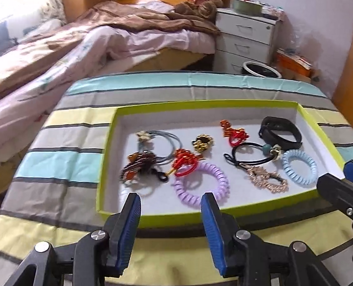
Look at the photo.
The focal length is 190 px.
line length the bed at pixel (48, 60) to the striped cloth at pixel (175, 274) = 35 inches
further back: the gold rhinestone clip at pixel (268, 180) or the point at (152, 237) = the gold rhinestone clip at pixel (268, 180)
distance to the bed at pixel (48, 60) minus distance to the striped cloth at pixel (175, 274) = 20 inches
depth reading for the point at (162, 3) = 57 inches
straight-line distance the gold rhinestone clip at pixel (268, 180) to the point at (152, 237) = 5 inches
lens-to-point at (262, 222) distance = 6 inches
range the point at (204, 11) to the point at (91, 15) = 51 inches
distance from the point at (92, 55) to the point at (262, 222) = 27 inches
